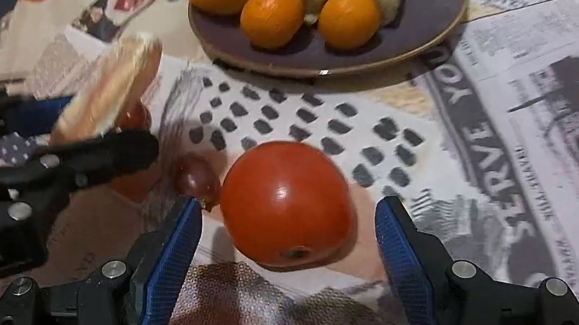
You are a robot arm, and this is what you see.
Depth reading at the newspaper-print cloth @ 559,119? roughly 142 mm
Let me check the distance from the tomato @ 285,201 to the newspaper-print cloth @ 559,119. roughly 158 mm
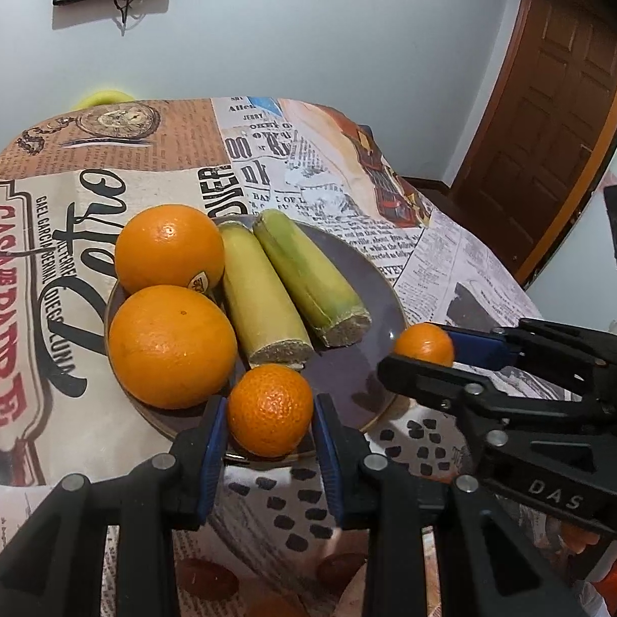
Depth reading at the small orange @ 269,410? roughly 106 mm
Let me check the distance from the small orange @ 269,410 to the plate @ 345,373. roughly 90 mm
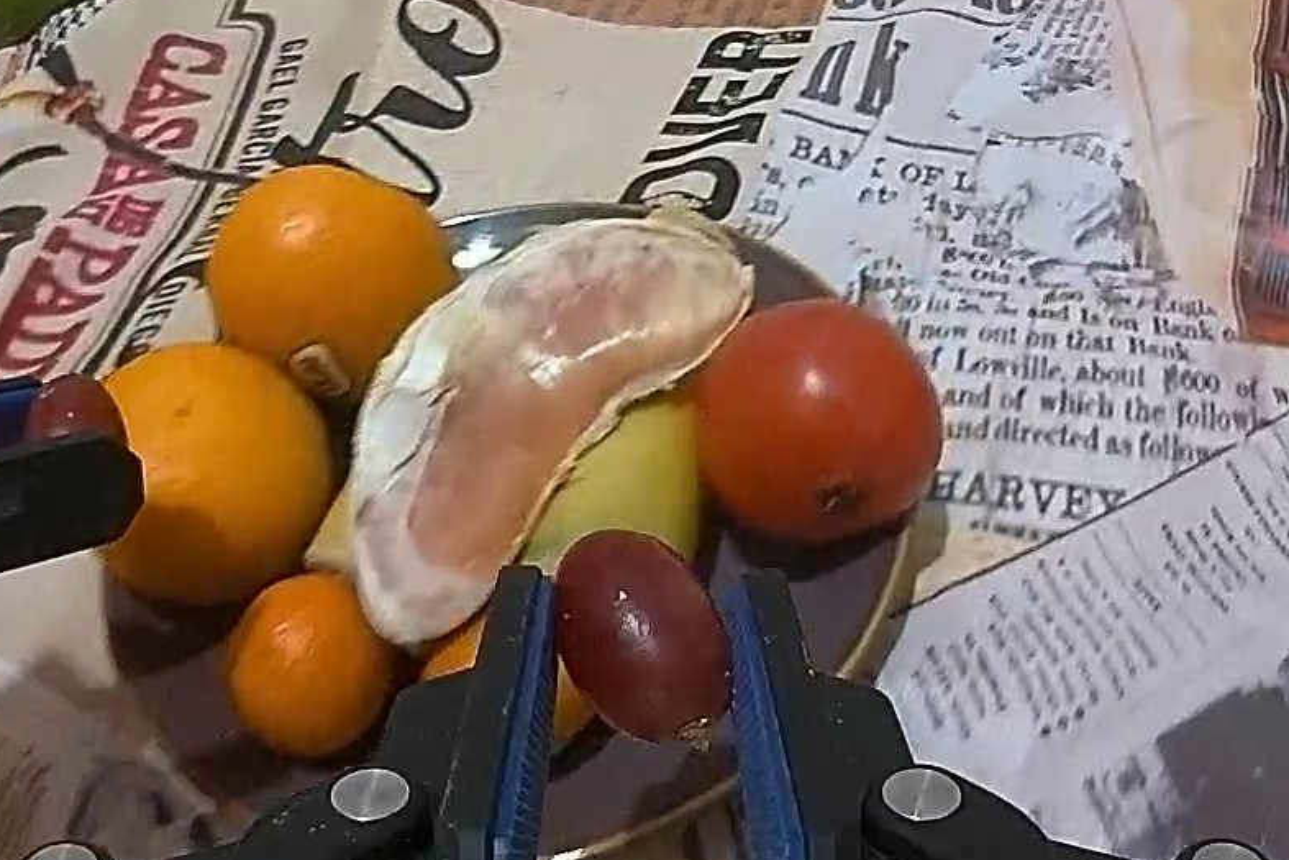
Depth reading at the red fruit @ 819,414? roughly 189 mm
